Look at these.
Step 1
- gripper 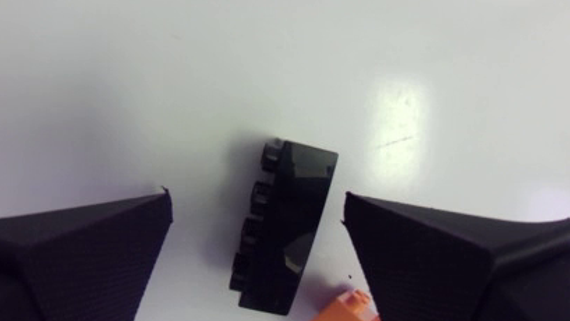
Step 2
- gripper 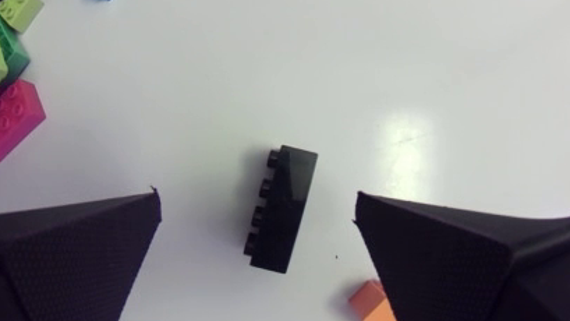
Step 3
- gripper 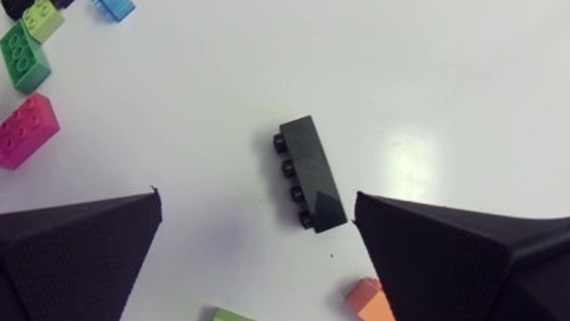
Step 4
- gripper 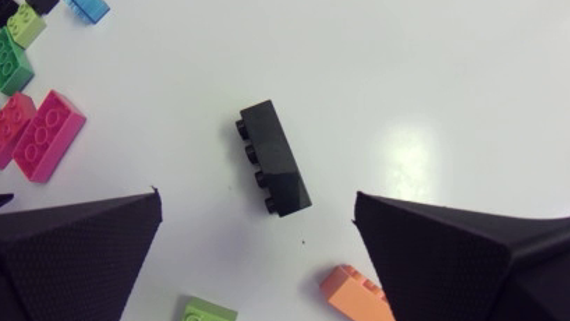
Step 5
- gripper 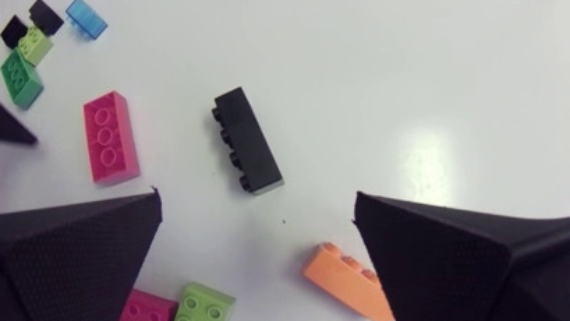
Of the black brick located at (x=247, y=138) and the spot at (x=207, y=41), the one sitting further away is the spot at (x=207, y=41).
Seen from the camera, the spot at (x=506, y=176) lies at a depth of 201 mm.
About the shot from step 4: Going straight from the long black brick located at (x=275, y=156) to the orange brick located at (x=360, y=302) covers 96 mm.
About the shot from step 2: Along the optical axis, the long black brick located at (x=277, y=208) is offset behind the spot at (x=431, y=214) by 77 mm.
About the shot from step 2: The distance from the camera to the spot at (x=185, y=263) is 181 mm.
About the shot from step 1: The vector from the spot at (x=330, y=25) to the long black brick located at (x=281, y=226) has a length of 88 mm.
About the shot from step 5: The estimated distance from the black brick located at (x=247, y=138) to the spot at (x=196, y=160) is 53 mm.
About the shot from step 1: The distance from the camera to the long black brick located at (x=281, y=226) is 113 mm.
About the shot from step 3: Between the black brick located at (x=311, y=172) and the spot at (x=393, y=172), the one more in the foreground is the black brick located at (x=311, y=172).
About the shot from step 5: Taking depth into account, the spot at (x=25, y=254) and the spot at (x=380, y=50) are 239 mm apart.
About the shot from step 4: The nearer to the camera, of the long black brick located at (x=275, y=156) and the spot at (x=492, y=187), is the long black brick located at (x=275, y=156).
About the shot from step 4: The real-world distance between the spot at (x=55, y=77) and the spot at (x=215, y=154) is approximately 155 mm.
